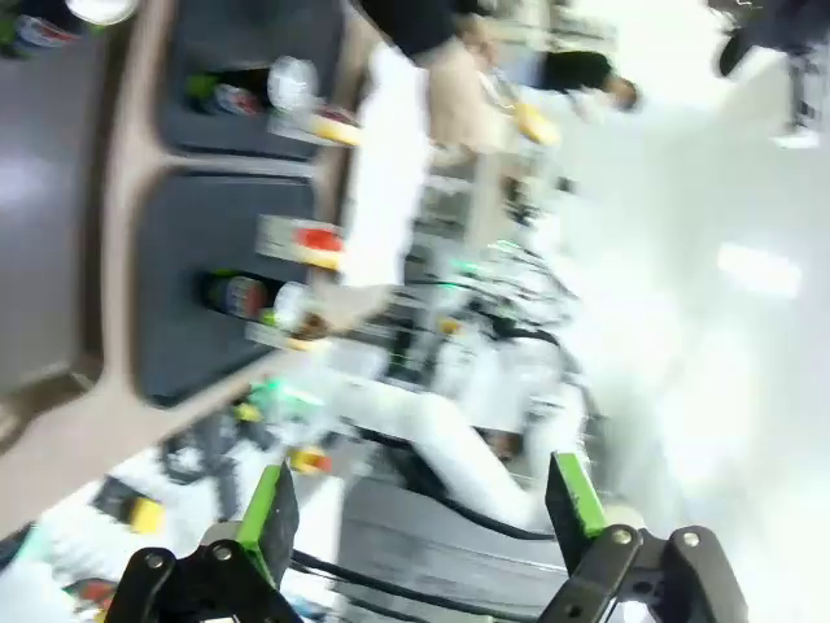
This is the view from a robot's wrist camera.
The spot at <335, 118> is 3.1 inches above the work surface.
